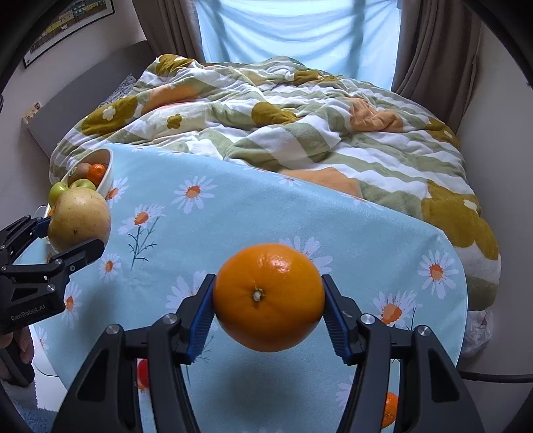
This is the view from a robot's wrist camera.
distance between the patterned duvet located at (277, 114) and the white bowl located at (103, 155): 477 mm.
